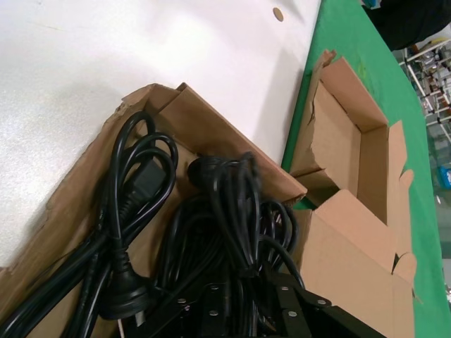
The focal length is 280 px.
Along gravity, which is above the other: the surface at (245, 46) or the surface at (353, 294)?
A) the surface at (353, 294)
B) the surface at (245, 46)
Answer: A) the surface at (353, 294)
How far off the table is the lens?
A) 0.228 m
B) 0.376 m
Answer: A) 0.228 m
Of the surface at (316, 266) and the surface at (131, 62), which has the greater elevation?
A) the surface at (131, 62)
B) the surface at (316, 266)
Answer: B) the surface at (316, 266)
